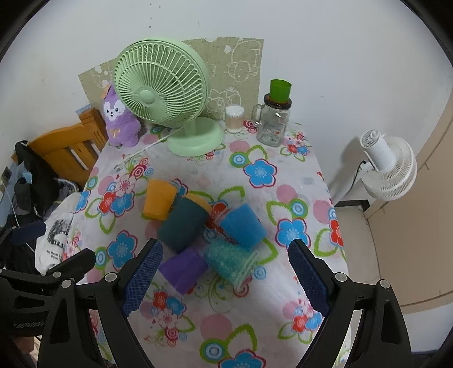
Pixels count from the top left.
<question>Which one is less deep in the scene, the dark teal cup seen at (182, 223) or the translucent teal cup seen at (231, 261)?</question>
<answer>translucent teal cup</answer>
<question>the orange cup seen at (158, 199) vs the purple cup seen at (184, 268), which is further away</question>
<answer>orange cup</answer>
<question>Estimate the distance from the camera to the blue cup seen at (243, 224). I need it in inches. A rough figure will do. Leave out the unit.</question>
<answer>12</answer>
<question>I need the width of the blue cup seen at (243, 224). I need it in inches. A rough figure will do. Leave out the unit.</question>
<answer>2</answer>
